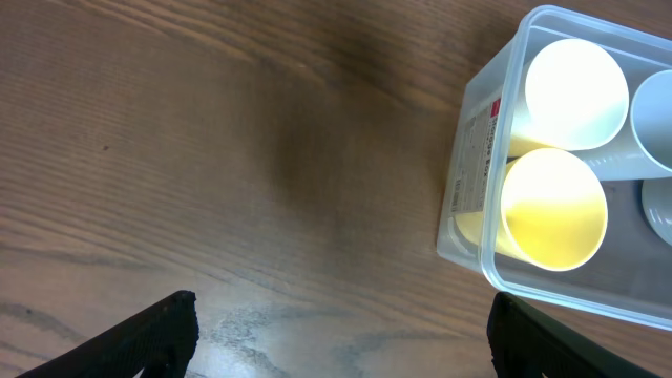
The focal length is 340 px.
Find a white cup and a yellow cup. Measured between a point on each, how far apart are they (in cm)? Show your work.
White cup: pixel (570, 113), depth ≈ 22.7 cm
Yellow cup: pixel (551, 230), depth ≈ 24.3 cm
Difference in the image plane ≈ 8.0 cm
Depth difference = 24.3 - 22.7 = 1.6 cm
Straight-line distance = √(difference in the image plane² + depth difference²) = √(8.0² + 1.6²) = 8.2 cm
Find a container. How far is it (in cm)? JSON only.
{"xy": [616, 288], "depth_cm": 31.1}
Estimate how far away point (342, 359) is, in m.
0.273
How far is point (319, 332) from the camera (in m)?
0.272
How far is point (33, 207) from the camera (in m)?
0.254
